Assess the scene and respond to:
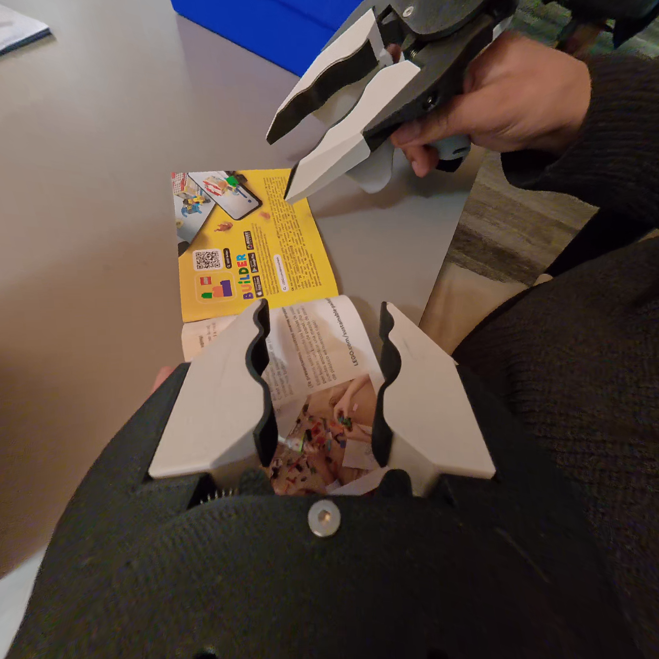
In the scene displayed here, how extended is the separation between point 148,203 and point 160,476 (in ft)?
0.719

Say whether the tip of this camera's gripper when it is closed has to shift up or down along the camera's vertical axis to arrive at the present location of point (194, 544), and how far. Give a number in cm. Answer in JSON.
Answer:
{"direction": "down", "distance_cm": 5.1}

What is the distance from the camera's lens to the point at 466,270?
1.094 feet

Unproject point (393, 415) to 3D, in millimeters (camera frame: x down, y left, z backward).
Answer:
(23, -17, -74)

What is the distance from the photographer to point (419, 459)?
0.213ft

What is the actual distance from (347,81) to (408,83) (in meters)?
0.067

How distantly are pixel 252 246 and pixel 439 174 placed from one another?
205 mm

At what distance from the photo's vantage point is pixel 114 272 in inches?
7.23

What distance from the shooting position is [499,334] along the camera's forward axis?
20.8 centimetres

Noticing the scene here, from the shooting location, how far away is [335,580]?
0.141 feet

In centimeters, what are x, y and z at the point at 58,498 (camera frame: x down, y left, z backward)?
(8.3, 13.2, -13.5)

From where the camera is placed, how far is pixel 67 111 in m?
0.230

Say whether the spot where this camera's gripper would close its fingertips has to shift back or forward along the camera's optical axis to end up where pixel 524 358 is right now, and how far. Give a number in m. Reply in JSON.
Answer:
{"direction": "forward", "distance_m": 0.027}

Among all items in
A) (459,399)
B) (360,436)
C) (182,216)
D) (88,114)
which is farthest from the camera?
(88,114)

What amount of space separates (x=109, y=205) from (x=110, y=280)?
0.065 m

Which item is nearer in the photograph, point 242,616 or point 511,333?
point 242,616

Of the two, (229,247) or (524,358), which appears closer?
(524,358)

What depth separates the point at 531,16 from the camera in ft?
7.672

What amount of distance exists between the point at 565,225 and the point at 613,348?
1.677m

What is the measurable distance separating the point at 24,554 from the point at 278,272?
7.54 inches

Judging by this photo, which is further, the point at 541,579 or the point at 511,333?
the point at 511,333

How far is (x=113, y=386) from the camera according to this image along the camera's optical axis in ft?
0.517

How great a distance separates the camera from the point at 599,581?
1.86 inches

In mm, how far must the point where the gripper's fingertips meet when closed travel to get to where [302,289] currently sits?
49

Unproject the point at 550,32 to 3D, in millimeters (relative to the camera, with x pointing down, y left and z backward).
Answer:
(-2410, -1792, -2243)

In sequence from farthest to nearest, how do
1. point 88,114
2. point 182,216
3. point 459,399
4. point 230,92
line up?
point 230,92 → point 88,114 → point 182,216 → point 459,399

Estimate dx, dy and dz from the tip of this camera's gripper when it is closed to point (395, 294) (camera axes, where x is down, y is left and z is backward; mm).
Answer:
(-12, -51, -60)
